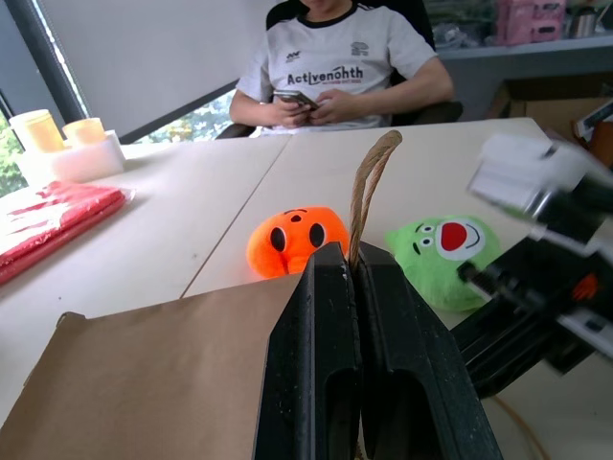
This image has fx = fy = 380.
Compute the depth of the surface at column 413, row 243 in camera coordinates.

11.4 in

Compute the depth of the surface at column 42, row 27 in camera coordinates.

32.7 in

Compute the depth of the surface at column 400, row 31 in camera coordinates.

40.1 in

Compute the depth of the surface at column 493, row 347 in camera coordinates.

6.4 in

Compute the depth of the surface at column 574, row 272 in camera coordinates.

6.0 in

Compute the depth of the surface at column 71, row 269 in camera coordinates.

16.4 in

